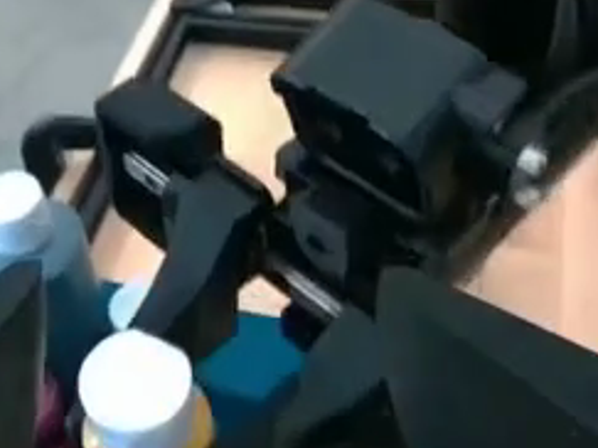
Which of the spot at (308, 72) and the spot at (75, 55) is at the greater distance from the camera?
the spot at (75, 55)

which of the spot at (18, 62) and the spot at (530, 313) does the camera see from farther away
the spot at (18, 62)

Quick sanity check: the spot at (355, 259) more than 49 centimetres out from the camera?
no

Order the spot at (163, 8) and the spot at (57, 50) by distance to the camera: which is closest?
the spot at (163, 8)

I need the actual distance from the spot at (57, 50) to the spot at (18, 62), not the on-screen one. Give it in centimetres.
10.5 centimetres

